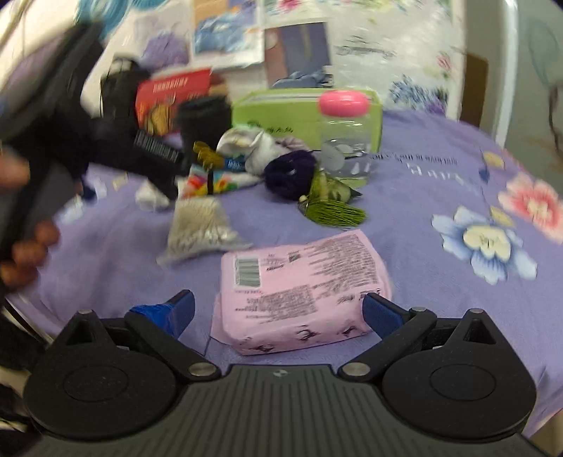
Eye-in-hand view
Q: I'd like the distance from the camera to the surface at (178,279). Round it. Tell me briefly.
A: The range from the camera to the surface at (178,279) is 0.21 m.
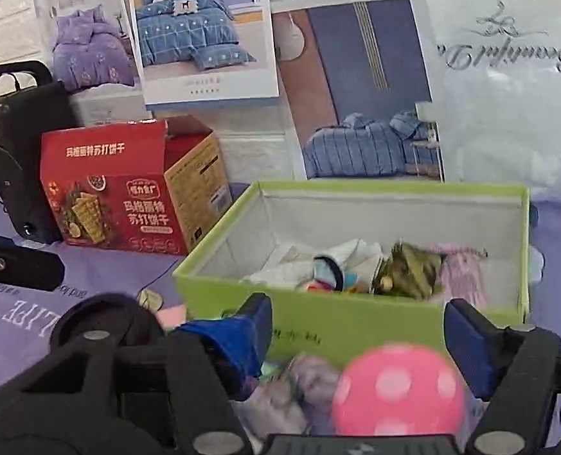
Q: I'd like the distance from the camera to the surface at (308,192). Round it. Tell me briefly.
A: The range from the camera to the surface at (308,192) is 0.50 m.
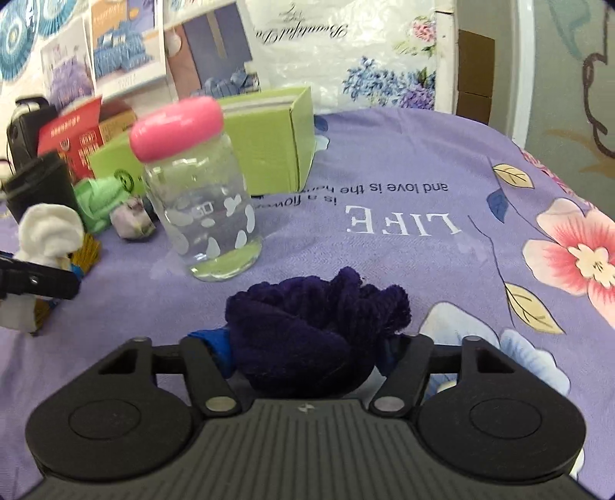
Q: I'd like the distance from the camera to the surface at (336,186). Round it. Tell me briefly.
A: The range from the camera to the surface at (336,186) is 0.30 m.
